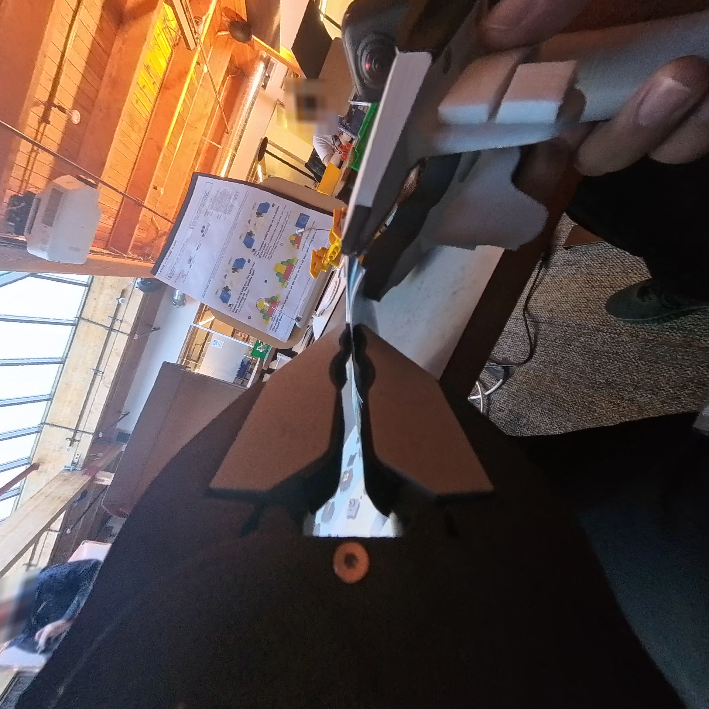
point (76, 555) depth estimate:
236.1 cm.
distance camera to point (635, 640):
4.5 cm.
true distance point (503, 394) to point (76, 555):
336.1 cm.
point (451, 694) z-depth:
3.8 cm.
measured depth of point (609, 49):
10.7 cm.
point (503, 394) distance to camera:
101.6 cm.
